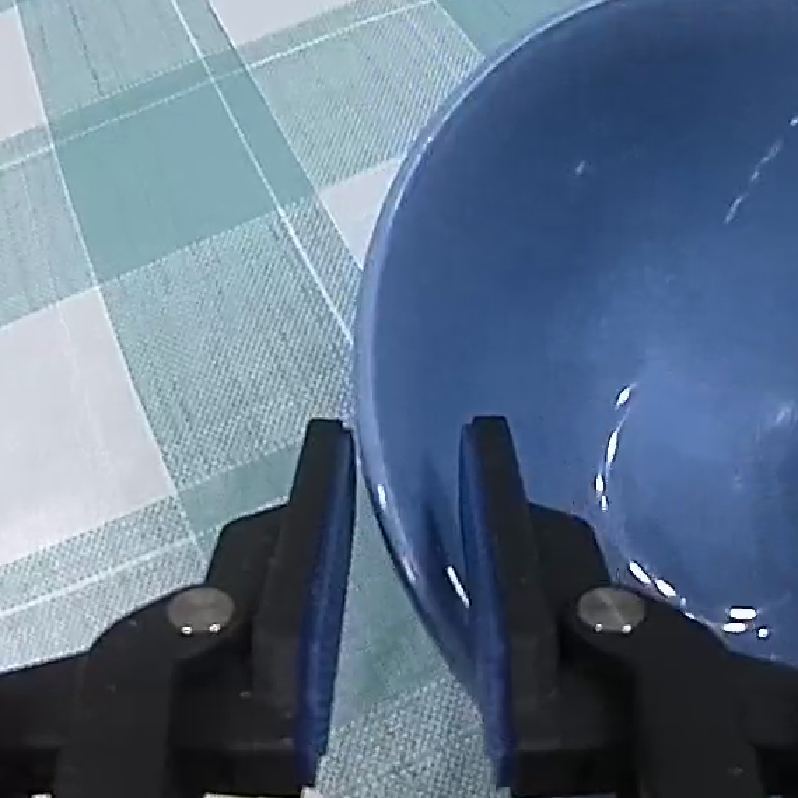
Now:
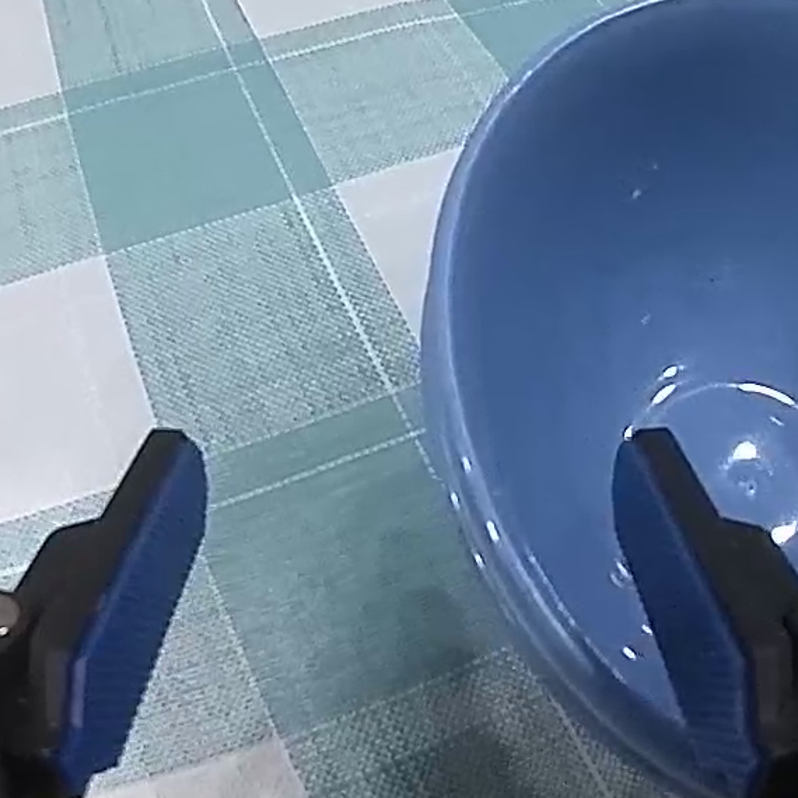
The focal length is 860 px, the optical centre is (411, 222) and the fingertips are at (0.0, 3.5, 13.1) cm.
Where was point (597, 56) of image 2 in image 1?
[538, 64]
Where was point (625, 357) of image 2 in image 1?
[592, 354]
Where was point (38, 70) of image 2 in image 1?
[23, 102]
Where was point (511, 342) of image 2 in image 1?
[466, 351]
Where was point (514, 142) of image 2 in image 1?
[456, 156]
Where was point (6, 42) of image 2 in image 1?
out of view
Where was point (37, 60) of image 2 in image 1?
[21, 92]
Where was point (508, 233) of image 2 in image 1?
[457, 245]
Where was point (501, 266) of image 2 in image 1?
[451, 279]
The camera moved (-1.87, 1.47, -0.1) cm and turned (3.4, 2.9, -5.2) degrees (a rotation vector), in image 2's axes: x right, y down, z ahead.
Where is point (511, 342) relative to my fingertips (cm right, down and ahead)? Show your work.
Match in image 1: (466, 351)
Lens distortion: small
With the camera's turn undone = (466, 351) rotated by (-3.4, -2.9, 5.2) degrees = (408, 406)
Shift in x = 408 - 511 = -103 px
Pixels from centre = 408 - 411 = -3 px
Depth = (focal length × move right - pixels from centre × move ahead) / shift = (860 × (-1.87) - (-3) × (-0.1)) / (-103) = (-1608.2 - 0.3) / (-103) = -1608.5 / (-103) = 15.6 cm
Right of the camera = (x - centre x) × depth / focal length = (511 - 411) × 15.6 / 860 = 1.8 cm
Down from the camera = (y - centre y) × depth / focal length = (342 - 222) × 15.6 / 860 = 2.2 cm
From the fingertips = (right, down, depth) - fingertips = (1.8, 2.2, 15.6) - (0.0, 3.5, 13.1) = (1.8, -1.3, 2.5) cm
Between the fingers? no
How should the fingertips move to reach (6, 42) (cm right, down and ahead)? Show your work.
Match in image 1: out of view, so can't triangulate
Depth by eye ≈ 29.7 cm
Right of the camera ≈ -15.4 cm
Down from the camera ≈ -6.9 cm
From the fingertips = (right, down, depth) - fingertips = (-15.4, -6.9, 29.7) - (0.0, 3.5, 13.1) = (-15.4, -10.4, 16.6) cm
Between the fingers? no
